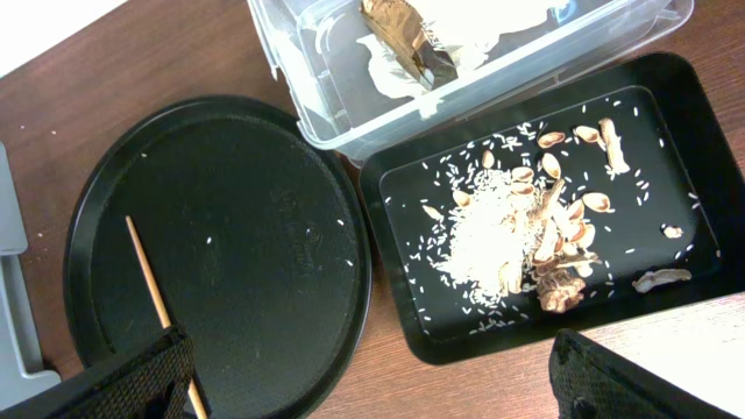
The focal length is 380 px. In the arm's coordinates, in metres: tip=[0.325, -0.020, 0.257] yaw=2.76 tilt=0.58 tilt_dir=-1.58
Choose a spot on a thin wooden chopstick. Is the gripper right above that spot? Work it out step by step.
Thin wooden chopstick: pixel (156, 297)
Going straight down, the gripper lands at: (436, 278)
Error right in the image ≈ -0.305 m
Error up in the image ≈ -0.029 m
Image right, in the arm's axes = (cos(yaw), sin(yaw)) = (cos(2.76), sin(2.76)) = (-0.928, 0.372)
Image up, in the arm's axes = (-sin(yaw), cos(yaw)) = (-0.372, -0.928)
Move = error right × image right + error up × image up = -0.305 × (-0.928, 0.372) + (-0.029) × (-0.372, -0.928) = (0.294, -0.087) m
Goal = tip + move = (0.325, -0.020) + (0.294, -0.087) = (0.619, -0.107) m
Length of the move = √(0.294² + (-0.087)²) = 0.307 m
Lined up (within 0.02 m)? 0.307 ≥ 0.02, so no
